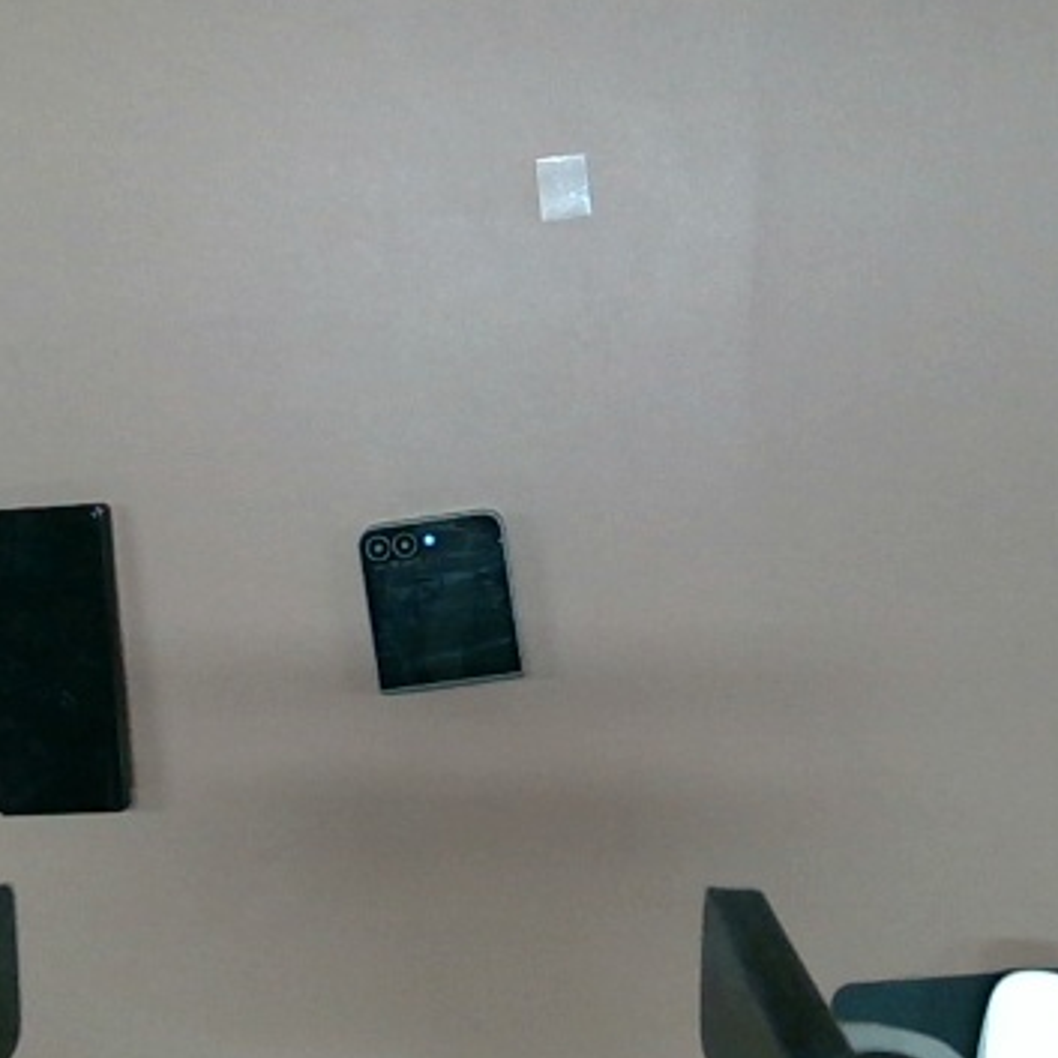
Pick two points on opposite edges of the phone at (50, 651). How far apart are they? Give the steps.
Physical size ≈ 15.6 cm
Opposite edges: (39, 510), (63, 812)
Size in pixels = sqrt((63 - 39)^2 + (812 - 510)^2) = 303 px
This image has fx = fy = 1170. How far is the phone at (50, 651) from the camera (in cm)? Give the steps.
Depth = focal length * physical size / size in pixels = 1170 * 15.6 / 303 = 60.2 cm
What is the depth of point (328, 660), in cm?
58.3
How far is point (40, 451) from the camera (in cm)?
58.4
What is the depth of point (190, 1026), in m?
0.608
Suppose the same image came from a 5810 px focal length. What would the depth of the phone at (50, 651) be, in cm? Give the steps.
Depth = focal length * physical size / size in pixels = 5810 * 15.6 / 303 = 299.1 cm
